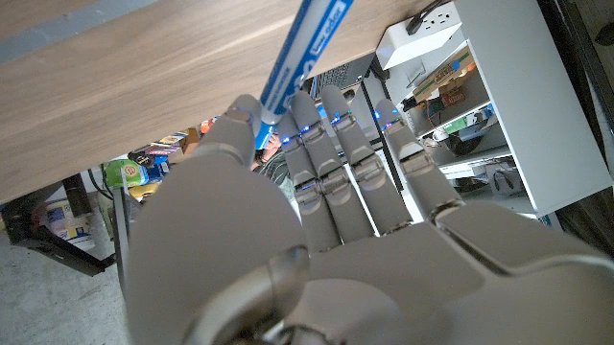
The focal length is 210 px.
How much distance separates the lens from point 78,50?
11.50 inches

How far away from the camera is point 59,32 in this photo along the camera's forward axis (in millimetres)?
261

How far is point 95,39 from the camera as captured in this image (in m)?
0.287

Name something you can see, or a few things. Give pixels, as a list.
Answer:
- blue marker [298,58]
